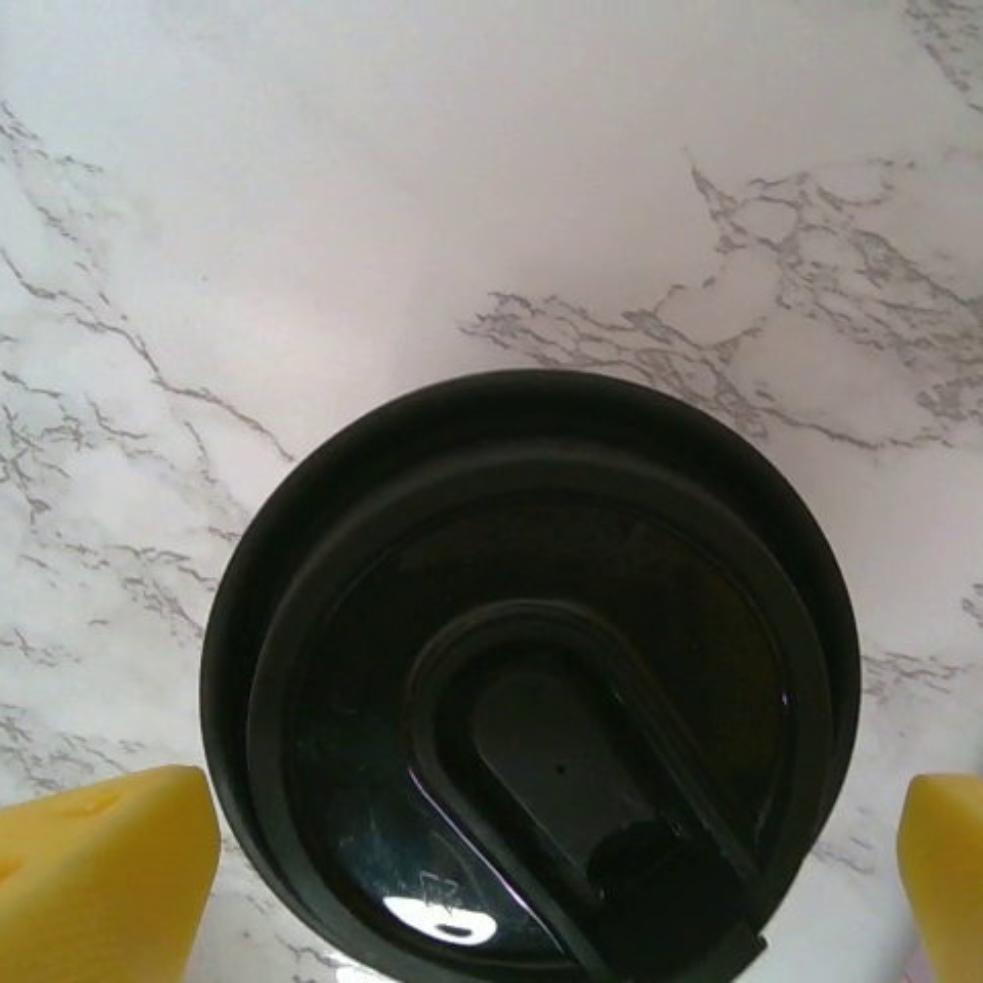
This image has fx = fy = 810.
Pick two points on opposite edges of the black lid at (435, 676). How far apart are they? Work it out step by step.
True span: about 9.1 cm
Edges: (203, 676), (857, 676)
Span in the image = 857 - 203 = 654 px
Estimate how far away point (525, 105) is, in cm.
17.0
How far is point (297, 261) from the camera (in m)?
0.177
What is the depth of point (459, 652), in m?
0.099
